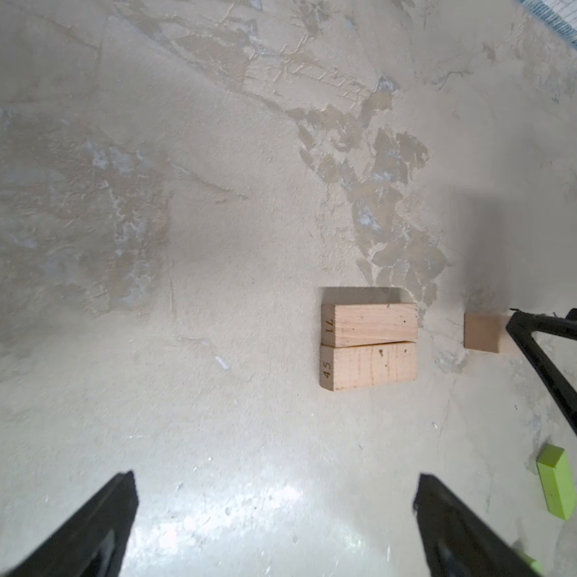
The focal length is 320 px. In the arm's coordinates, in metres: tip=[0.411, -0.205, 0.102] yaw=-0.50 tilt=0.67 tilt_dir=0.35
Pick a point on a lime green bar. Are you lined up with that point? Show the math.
Lime green bar: at (555, 471)
Where the gripper would land if it went straight down: (195, 385)
Error right in the image ≈ 0.354 m
Error up in the image ≈ -0.123 m
Image right, in the arm's axes = (cos(yaw), sin(yaw)) = (cos(-0.50), sin(-0.50)) = (0.878, -0.479)
Image up, in the arm's axes = (-sin(yaw), cos(yaw)) = (0.479, 0.878)
Move = error right × image right + error up × image up = 0.354 × (0.878, -0.479) + (-0.123) × (0.479, 0.878) = (0.252, -0.278) m
Target = tip + move = (0.411, -0.205) + (0.252, -0.278) = (0.663, -0.483) m
Length of the move = √(0.252² + (-0.278)²) = 0.375 m
Lined up (within 0.02 m)? 0.375 ≥ 0.02, so no
